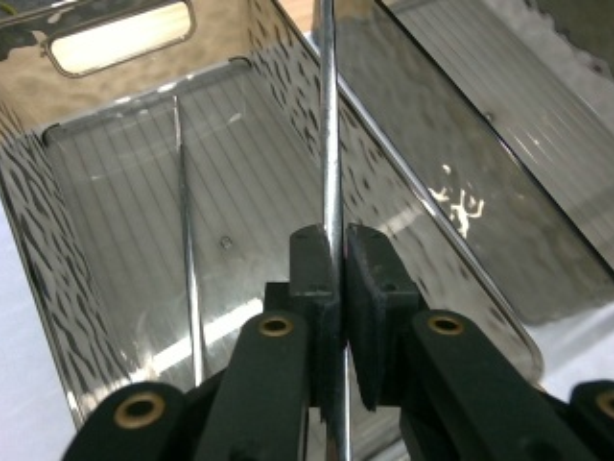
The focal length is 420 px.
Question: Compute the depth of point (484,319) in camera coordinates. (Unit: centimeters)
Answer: Around 17.2 centimeters.

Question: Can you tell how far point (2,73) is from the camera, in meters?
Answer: It's about 0.220 meters away.

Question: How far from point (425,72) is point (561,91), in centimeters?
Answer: roughly 15.6 centimeters

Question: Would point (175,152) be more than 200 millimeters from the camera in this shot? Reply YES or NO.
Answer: YES.

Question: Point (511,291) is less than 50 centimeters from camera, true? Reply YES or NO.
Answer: YES.

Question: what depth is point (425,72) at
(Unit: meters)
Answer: That's 0.218 meters.

